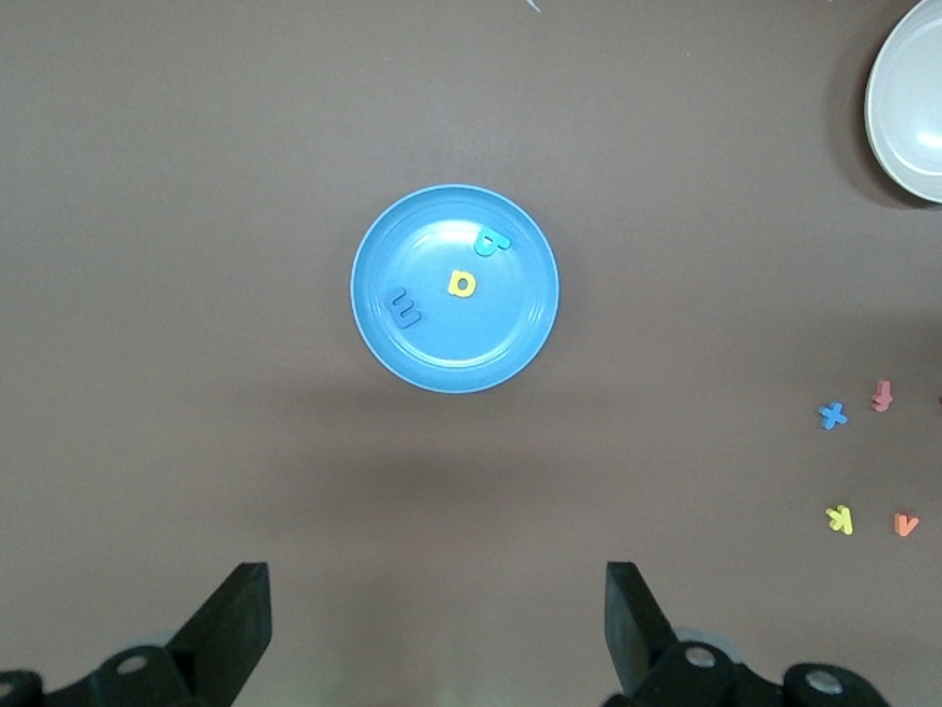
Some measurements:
Find the gripper-frame vertical offset from the pointing axis to the blue plate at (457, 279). Measure in centimeters.
Answer:
Up: 10.6 cm.
What is the remaining forward travel for the fingers to reach the blue plate? Measure in centimeters.
Answer:
About 39.9 cm.
